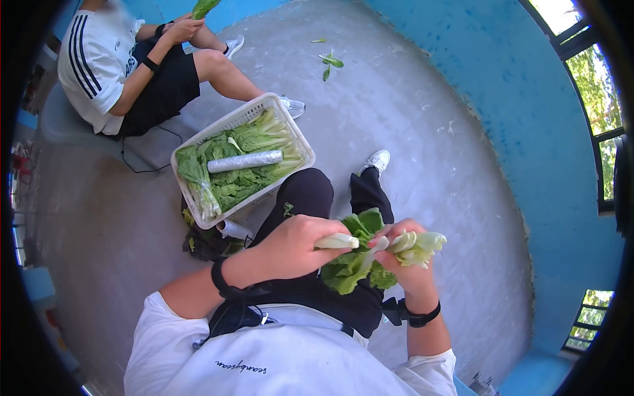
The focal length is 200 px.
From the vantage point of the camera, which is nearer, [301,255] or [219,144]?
[301,255]

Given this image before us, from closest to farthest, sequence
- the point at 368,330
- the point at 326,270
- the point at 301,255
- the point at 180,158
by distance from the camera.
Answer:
the point at 301,255 → the point at 326,270 → the point at 368,330 → the point at 180,158

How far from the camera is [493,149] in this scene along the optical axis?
1282 millimetres

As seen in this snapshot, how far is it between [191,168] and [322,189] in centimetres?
52.2

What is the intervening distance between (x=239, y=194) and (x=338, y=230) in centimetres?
58.6

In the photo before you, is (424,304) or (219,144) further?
(219,144)

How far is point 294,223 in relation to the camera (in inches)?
10.26

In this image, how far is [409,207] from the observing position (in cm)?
110.3

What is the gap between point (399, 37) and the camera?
1.257 meters

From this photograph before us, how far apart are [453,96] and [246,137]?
1.584 m

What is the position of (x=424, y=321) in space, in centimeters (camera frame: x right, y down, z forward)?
(18.5, 23.6, 26.8)

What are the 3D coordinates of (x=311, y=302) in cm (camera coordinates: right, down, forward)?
(-1.9, 25.9, 41.1)

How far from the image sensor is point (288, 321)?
0.347 meters

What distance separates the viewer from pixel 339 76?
3.671 feet

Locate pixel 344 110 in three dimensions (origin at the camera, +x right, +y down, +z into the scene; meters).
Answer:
(0.144, -0.452, 1.117)

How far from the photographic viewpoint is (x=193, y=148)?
0.715 metres

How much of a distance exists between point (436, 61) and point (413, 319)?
1.805 m

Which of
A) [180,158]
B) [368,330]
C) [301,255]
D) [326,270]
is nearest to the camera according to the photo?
[301,255]

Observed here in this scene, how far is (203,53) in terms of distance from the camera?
0.482 m

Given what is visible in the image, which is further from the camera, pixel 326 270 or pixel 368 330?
pixel 368 330

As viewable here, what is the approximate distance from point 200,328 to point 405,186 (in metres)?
1.130

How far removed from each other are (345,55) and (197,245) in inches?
56.66

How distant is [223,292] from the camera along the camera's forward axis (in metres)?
0.248
